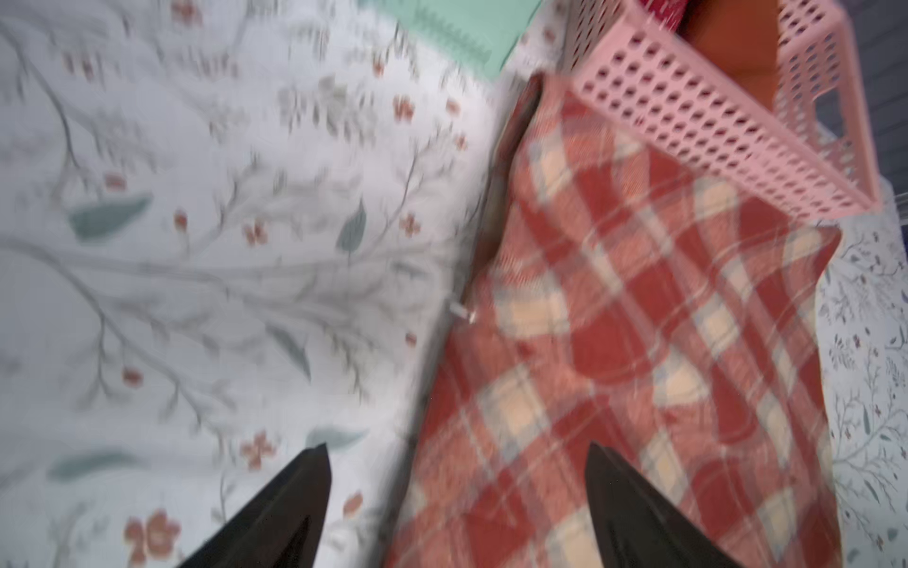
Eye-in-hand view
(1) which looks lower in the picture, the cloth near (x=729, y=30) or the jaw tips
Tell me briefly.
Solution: In the picture, the jaw tips appear lower than the cloth near (x=729, y=30).
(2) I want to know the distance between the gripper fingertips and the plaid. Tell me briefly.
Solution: 204 millimeters from the fingertips.
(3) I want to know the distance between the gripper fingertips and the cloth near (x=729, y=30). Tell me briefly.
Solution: 430 millimeters from the fingertips.
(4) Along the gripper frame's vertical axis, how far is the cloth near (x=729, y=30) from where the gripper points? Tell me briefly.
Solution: Move the gripper 152 millimeters up.
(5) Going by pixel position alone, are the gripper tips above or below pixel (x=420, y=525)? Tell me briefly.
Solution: In the image, the gripper tips are above pixel (x=420, y=525).
